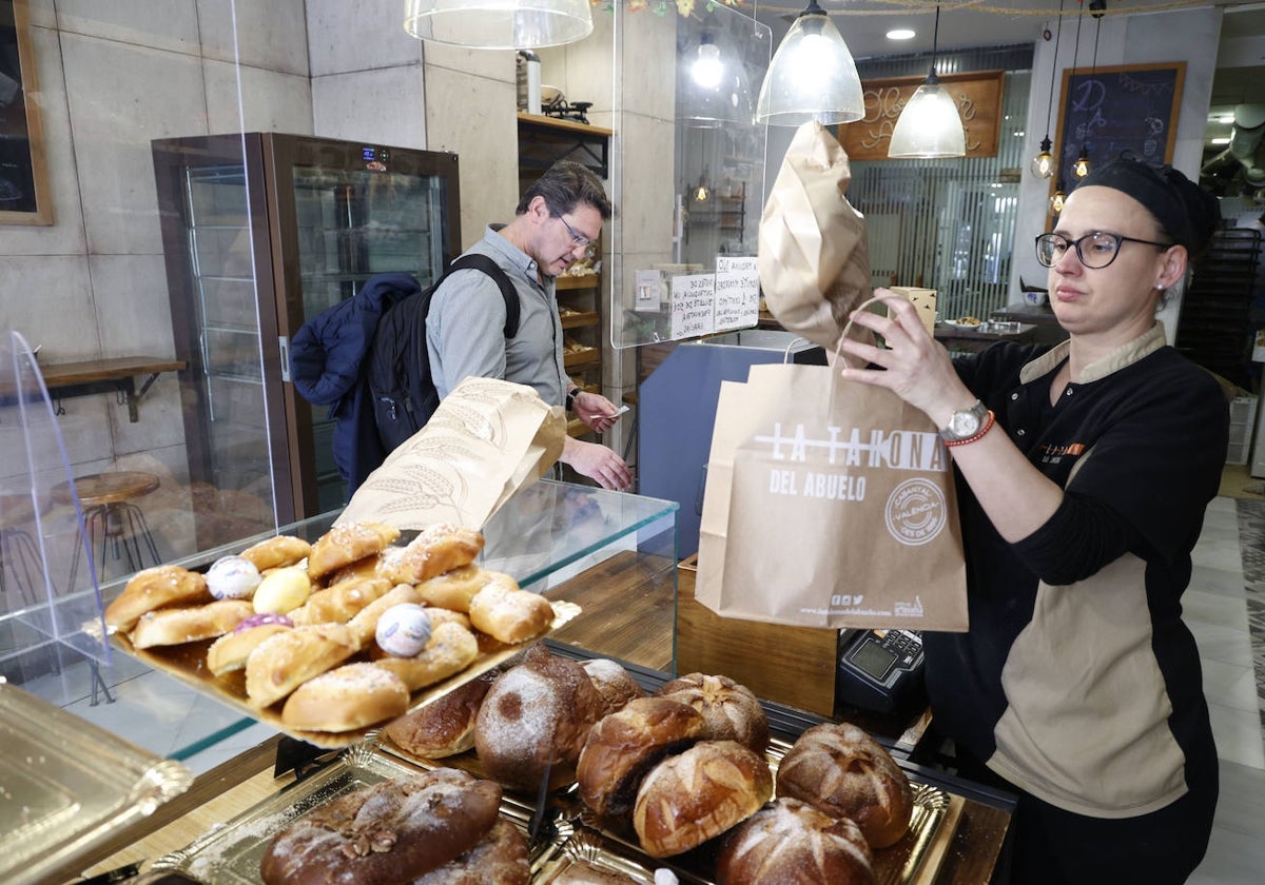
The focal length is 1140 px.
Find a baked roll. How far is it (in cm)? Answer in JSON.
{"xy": [849, 780], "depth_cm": 114.1}
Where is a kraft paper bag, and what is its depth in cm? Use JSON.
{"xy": [829, 508], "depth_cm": 120.4}
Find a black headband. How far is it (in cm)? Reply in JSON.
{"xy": [1163, 198], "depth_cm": 129.9}
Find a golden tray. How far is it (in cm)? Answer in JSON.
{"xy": [235, 683], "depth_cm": 97.7}
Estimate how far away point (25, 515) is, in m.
1.110
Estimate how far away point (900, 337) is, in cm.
115.2
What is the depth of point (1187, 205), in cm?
130.9
